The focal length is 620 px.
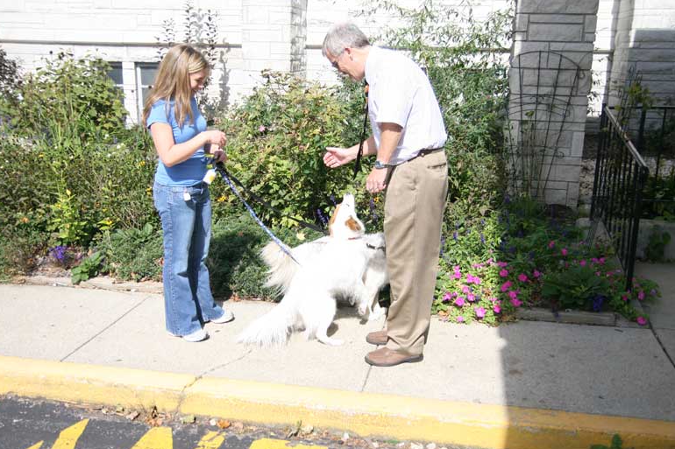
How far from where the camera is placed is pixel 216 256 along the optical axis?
529cm

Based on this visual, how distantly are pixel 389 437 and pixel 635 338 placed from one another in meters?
1.98

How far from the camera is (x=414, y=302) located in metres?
3.85

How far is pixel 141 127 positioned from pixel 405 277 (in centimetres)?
455

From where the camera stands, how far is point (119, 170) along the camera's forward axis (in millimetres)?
5981

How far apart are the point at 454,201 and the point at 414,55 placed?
1810mm

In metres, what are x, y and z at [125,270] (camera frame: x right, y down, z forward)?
(-1.82, 0.40, 5.37)

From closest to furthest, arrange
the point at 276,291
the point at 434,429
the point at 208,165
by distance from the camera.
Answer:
the point at 434,429 < the point at 208,165 < the point at 276,291

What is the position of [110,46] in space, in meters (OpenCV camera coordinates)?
(-3.64, -2.85, 10.01)

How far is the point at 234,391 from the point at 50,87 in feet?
17.9

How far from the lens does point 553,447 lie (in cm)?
328

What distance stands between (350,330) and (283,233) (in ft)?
4.75

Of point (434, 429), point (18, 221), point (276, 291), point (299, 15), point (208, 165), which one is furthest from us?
point (299, 15)

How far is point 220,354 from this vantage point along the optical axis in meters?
4.18

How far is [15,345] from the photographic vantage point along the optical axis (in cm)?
431

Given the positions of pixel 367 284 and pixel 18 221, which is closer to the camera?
pixel 367 284

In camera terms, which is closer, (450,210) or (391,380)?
(391,380)

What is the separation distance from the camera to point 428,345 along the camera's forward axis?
4.26 metres

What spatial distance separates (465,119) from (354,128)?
3.76 feet

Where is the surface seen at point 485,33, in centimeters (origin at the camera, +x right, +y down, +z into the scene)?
(170, -220, 716)

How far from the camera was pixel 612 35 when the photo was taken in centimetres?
1018

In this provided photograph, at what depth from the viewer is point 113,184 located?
592 centimetres

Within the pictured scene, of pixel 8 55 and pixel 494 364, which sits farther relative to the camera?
pixel 8 55
